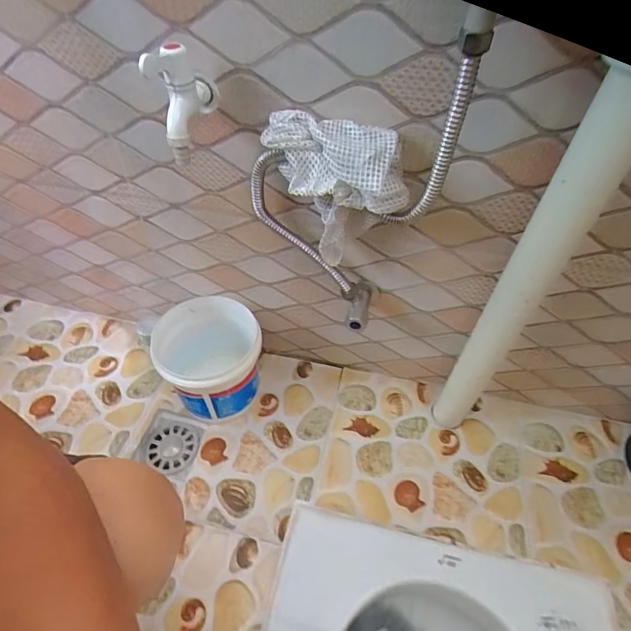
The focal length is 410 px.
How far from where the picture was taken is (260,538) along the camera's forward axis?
0.559 m

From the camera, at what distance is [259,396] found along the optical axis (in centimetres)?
70.0

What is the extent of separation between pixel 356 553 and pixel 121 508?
1.213 ft

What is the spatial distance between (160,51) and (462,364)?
518 mm

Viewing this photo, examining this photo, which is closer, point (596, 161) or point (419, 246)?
point (596, 161)

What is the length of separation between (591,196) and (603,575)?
1.621 ft

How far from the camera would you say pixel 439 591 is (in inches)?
21.02

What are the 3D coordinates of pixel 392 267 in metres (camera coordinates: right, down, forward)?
(0.103, -0.064, 0.549)

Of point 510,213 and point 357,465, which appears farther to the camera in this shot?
point 357,465

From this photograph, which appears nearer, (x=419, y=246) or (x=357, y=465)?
(x=419, y=246)

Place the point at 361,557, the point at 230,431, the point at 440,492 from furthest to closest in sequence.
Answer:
the point at 230,431 → the point at 440,492 → the point at 361,557

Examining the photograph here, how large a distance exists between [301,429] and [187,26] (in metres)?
0.544

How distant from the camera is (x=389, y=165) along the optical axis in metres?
0.401

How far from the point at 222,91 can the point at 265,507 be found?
0.532m

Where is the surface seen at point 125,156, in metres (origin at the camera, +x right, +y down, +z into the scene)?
(-0.240, -0.201, 0.518)

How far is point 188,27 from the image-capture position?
1.317 ft

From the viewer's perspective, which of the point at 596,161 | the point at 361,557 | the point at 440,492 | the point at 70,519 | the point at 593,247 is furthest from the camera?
the point at 440,492

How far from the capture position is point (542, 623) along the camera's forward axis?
1.655 feet

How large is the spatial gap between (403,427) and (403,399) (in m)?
0.052

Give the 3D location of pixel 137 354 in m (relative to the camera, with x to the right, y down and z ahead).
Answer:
(-0.323, 0.072, 0.746)

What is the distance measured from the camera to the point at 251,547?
0.553 m

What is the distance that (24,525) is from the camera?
21.7 cm

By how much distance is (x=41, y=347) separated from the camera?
75.5 centimetres
